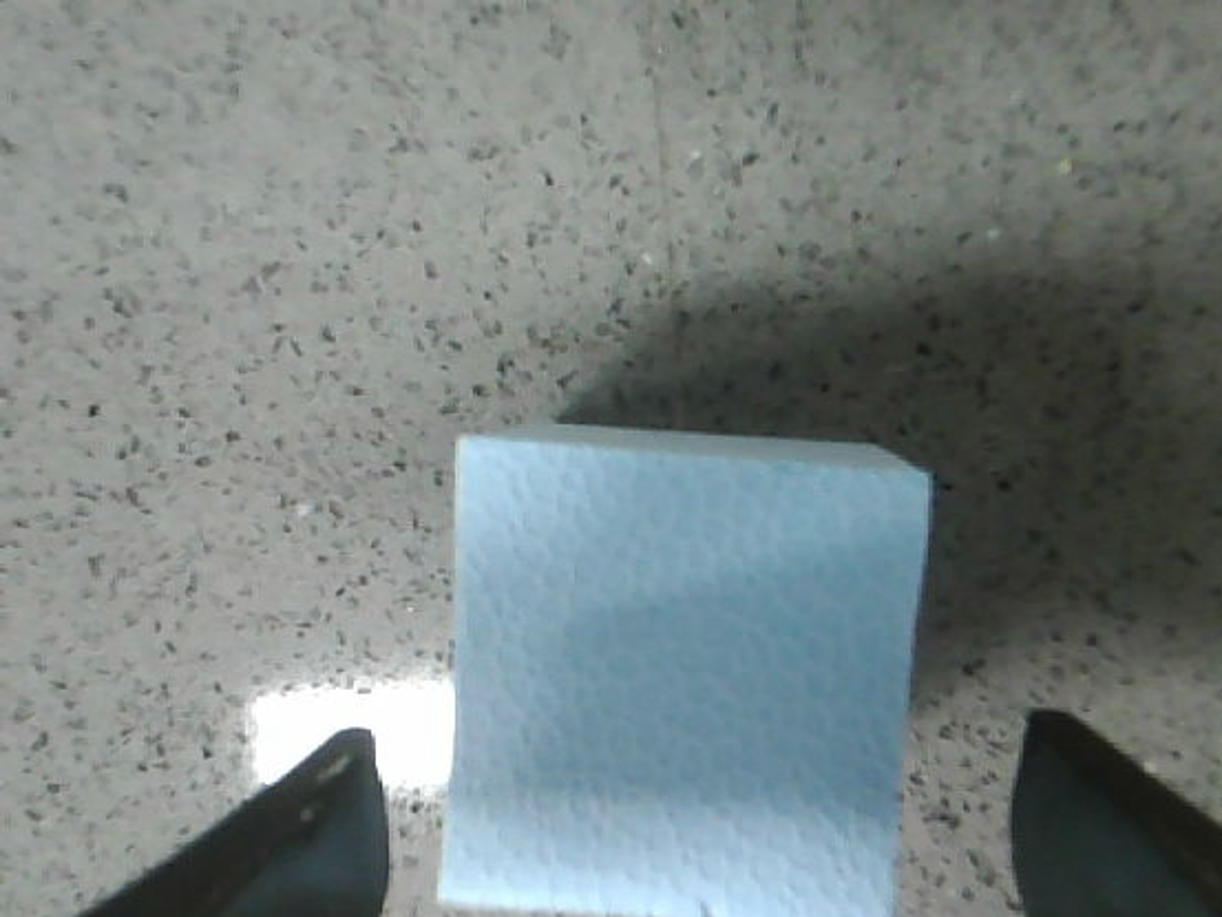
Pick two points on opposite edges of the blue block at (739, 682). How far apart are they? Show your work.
Actual span ~ 5.9 cm
Edges: (456, 659), (908, 696)
Apparent span = sqrt((908 - 456)**2 + (696 - 659)**2) = 454 px
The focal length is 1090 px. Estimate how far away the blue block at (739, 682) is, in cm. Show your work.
Depth = focal length * actual span / apparent span = 1090 * 5.9 / 454 = 14.2 cm
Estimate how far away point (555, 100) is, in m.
0.194
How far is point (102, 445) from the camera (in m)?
0.204
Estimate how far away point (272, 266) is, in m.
0.199
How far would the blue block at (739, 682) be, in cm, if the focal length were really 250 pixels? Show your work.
Depth = focal length * actual span / apparent span = 250 * 5.9 / 454 = 3.2 cm
